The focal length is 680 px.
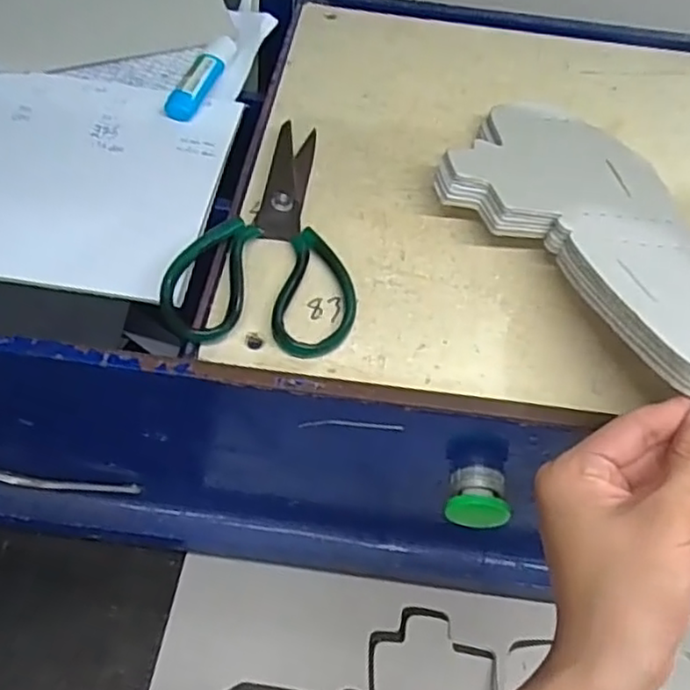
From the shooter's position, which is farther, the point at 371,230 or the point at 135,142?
the point at 135,142

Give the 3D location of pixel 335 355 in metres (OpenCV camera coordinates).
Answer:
(-0.005, 0.006, 0.396)

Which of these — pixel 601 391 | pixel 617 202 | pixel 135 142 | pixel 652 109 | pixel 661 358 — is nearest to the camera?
pixel 661 358

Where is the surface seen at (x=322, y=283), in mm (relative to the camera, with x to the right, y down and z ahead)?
(-14, -39, 427)

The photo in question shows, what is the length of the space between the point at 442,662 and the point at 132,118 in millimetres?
505

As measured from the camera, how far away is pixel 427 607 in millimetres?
602

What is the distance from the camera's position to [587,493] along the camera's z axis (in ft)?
0.984

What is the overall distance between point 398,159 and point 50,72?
0.947 ft

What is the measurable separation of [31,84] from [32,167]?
98 millimetres

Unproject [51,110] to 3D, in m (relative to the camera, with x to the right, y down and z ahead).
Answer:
(-0.224, -0.179, 0.520)

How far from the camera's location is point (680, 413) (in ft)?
1.024

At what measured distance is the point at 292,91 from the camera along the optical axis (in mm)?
550

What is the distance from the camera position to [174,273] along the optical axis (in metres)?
0.407

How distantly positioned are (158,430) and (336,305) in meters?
0.138

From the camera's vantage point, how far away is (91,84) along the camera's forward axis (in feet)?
1.775

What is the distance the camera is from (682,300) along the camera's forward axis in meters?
0.365

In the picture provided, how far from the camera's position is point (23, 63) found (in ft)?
1.780

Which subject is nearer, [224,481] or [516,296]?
[516,296]

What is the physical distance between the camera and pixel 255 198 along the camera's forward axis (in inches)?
18.28

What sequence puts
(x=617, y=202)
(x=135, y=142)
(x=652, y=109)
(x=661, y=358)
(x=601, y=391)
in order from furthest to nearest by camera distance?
(x=652, y=109) > (x=135, y=142) > (x=617, y=202) > (x=601, y=391) > (x=661, y=358)

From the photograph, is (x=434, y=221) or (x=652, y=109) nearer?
(x=434, y=221)

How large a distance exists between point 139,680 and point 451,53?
23.22 inches

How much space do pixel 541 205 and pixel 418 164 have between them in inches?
4.32
